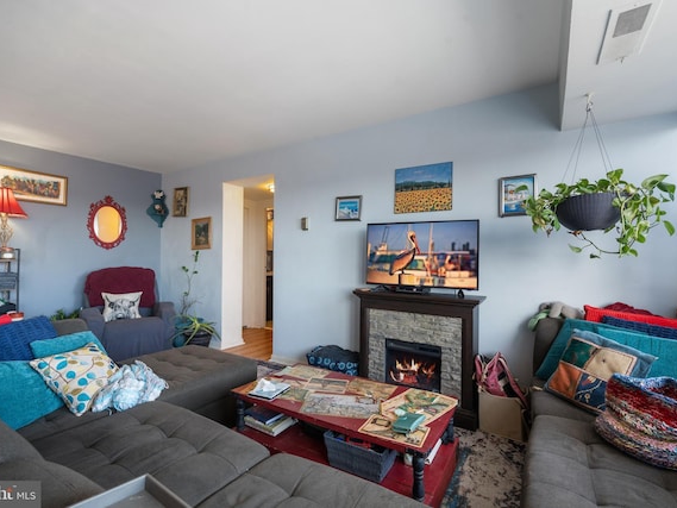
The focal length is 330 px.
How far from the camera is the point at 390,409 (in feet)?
5.65

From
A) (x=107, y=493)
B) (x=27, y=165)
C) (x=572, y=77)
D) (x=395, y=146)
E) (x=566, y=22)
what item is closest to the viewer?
(x=107, y=493)

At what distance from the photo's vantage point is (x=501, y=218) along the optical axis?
2.60m

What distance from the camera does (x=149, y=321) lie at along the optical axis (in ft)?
12.4

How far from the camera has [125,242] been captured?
15.5ft

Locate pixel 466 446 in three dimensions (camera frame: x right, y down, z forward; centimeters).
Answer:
(81, 122, 209)

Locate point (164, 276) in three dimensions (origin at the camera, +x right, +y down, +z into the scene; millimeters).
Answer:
(-2656, 346, 5085)

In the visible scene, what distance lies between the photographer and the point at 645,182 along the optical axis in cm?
169

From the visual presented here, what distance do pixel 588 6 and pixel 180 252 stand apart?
5.01m

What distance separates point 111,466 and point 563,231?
288cm

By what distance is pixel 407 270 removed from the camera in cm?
288

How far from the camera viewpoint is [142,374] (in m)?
1.94

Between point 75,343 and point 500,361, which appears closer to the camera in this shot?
point 75,343

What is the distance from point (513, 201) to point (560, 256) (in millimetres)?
519

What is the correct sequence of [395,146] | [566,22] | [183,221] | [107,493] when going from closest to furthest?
[107,493] → [566,22] → [395,146] → [183,221]

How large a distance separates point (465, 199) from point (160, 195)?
434 cm

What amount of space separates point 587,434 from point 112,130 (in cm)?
442

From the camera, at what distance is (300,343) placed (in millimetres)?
3630

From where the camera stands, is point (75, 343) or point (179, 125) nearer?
point (75, 343)

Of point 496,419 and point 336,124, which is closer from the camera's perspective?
point 496,419

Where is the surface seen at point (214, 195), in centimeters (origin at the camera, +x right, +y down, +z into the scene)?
(-168, -79, 450)

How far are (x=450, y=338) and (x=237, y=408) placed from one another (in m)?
1.55

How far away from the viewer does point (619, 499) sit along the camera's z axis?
3.53 ft
